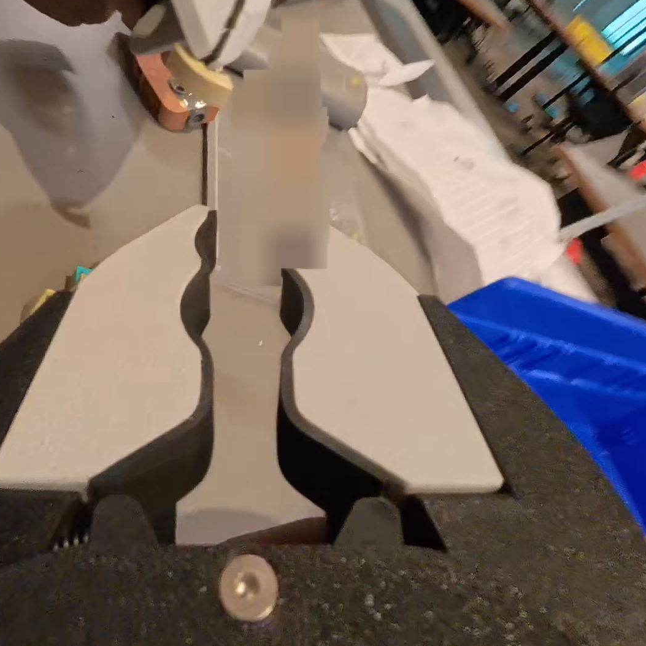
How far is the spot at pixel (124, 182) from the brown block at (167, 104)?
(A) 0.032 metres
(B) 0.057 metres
B
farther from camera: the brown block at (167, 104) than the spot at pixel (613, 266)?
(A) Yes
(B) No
B
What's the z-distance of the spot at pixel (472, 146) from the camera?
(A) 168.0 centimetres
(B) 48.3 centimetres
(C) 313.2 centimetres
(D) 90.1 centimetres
B
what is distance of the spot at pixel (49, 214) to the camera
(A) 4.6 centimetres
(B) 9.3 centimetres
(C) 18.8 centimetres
C
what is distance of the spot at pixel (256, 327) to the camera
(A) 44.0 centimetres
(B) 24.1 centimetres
B
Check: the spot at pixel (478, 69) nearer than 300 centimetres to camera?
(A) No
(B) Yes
A
